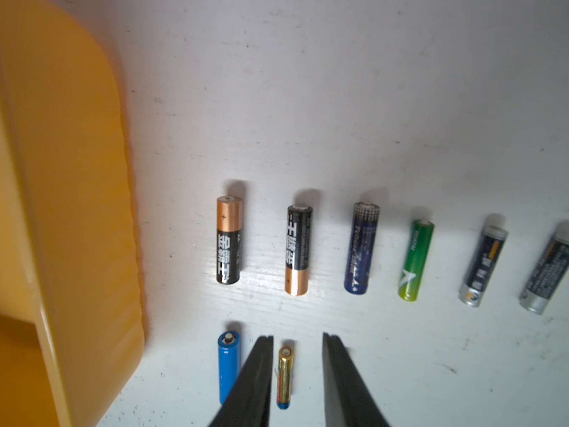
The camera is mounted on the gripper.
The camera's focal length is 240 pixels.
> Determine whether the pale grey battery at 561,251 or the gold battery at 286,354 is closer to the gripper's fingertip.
the gold battery
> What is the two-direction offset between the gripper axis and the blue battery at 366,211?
right: 3.6 centimetres, then up: 3.4 centimetres
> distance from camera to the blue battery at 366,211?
12.1 centimetres
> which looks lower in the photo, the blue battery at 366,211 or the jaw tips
the jaw tips
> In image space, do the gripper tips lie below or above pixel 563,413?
above
